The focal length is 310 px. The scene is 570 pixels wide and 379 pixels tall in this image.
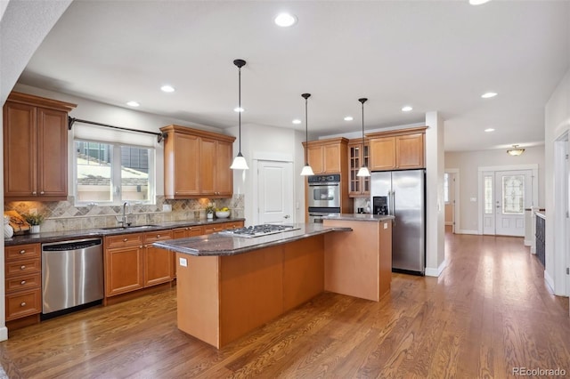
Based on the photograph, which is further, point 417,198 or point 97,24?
point 417,198

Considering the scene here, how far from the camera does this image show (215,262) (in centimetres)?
266

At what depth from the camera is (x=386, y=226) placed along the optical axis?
13.7ft

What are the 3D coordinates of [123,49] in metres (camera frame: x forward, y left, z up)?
(2.73, 1.42, 1.23)

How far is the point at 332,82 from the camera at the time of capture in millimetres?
3588

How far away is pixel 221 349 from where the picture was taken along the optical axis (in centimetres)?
266

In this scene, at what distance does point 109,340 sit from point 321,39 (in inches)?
128

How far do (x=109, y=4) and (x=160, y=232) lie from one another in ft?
9.45

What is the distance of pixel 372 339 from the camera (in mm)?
2820

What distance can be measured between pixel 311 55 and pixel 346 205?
3697 millimetres

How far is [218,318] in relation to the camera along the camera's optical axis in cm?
267

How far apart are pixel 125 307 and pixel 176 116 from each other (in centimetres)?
297

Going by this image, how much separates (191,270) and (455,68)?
3.29m

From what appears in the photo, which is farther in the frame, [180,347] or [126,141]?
[126,141]

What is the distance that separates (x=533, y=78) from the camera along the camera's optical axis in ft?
11.4

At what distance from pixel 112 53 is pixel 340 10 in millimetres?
2057

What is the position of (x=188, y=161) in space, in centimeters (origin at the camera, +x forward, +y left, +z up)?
(506, 158, 46)

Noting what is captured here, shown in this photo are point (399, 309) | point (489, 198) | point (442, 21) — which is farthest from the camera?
point (489, 198)

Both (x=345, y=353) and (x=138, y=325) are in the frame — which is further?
(x=138, y=325)

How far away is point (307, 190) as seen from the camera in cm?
643

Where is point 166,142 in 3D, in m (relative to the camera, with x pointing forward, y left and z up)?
(5.00, 1.92, 0.75)

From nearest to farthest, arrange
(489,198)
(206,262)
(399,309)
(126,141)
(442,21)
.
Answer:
(442,21) → (206,262) → (399,309) → (126,141) → (489,198)

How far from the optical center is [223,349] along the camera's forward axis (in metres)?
2.66
